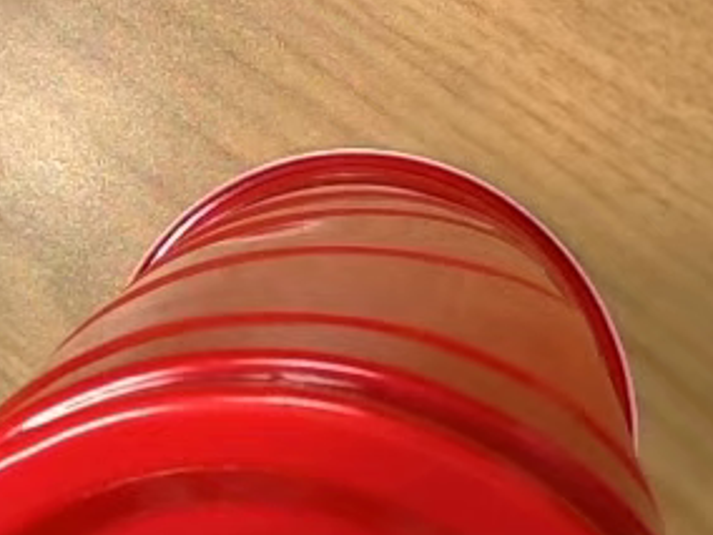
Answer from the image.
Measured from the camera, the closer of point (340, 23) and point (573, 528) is point (573, 528).
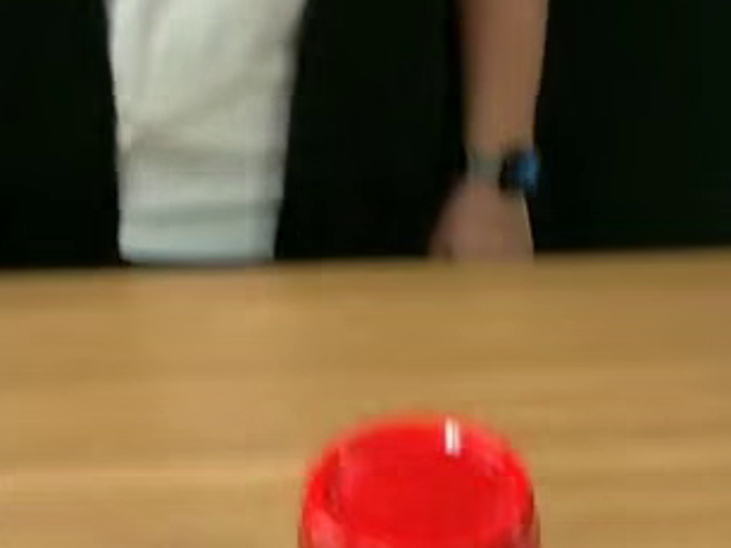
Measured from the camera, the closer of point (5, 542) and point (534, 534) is point (534, 534).
